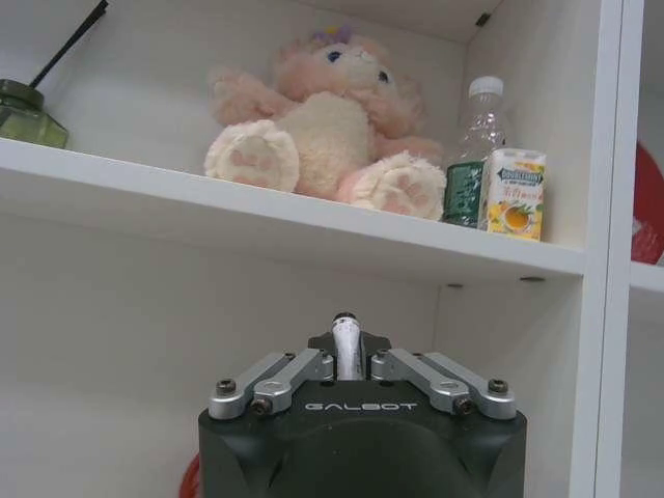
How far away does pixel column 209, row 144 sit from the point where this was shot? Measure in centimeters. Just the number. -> 49.0
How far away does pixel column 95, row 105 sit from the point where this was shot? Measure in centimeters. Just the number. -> 47.5
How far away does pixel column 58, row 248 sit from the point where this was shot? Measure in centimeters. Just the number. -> 44.7
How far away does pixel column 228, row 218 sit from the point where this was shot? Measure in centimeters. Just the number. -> 27.5
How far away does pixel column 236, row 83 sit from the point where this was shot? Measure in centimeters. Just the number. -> 40.7
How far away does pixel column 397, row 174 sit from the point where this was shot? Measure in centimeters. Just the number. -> 30.2
